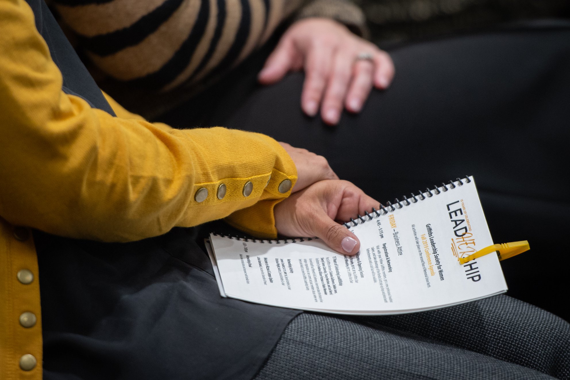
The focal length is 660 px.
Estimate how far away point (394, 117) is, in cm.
68.8
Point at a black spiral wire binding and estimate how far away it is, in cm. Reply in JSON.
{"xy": [367, 214], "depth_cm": 53.1}
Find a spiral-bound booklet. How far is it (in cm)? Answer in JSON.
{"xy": [379, 264], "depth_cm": 51.2}
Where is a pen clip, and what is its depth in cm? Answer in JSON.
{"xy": [500, 250], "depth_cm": 48.9}
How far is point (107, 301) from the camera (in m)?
0.468
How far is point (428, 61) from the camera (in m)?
0.721
